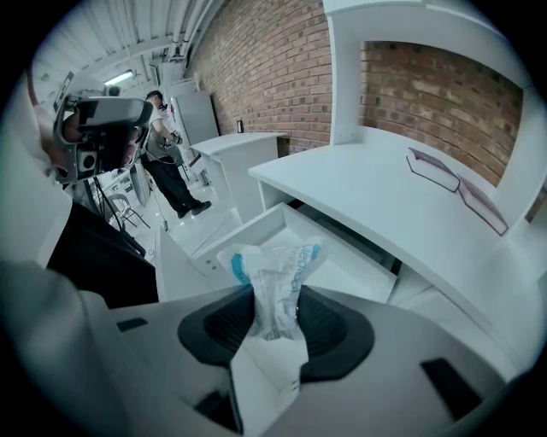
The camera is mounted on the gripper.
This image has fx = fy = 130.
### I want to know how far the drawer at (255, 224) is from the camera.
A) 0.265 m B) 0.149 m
A

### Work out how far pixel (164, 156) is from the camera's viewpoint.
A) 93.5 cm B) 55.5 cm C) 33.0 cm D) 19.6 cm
A

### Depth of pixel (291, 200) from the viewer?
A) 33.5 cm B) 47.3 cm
A

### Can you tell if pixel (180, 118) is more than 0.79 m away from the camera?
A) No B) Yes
B

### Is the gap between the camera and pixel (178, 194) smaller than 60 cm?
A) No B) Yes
A

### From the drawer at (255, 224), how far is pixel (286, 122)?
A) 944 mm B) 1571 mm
A

